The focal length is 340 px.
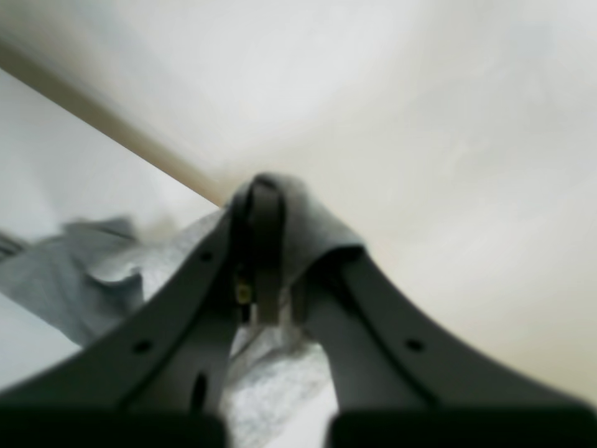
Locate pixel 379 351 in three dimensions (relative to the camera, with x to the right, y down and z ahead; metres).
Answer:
(0.014, 0.023, 0.062)

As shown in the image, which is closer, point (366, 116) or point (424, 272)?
point (366, 116)

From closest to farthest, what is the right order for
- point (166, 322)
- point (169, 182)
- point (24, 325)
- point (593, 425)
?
point (593, 425) → point (166, 322) → point (24, 325) → point (169, 182)

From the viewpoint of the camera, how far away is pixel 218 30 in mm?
466

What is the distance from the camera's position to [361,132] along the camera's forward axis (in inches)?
20.11

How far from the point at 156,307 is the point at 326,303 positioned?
41mm

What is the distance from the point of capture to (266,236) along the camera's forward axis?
91 mm

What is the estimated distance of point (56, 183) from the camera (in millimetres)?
570

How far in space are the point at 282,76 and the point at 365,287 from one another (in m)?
0.469

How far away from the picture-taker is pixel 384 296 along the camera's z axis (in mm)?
73

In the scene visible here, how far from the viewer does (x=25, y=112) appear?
0.591 meters

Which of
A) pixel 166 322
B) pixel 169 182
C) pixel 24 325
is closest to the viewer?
pixel 166 322

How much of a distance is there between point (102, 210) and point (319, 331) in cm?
60.7

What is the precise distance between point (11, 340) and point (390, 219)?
617mm

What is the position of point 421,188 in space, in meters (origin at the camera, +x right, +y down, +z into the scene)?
(0.191, -0.056, 0.545)

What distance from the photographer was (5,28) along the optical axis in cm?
57.9

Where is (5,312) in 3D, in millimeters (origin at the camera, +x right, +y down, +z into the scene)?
(-430, 129, 472)

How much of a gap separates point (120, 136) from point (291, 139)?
1.199 feet

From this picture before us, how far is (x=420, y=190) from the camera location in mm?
550

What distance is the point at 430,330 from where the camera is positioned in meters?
0.064

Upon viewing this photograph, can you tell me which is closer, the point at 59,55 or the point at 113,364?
the point at 113,364

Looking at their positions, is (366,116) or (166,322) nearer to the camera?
(166,322)

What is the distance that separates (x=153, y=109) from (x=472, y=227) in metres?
0.585
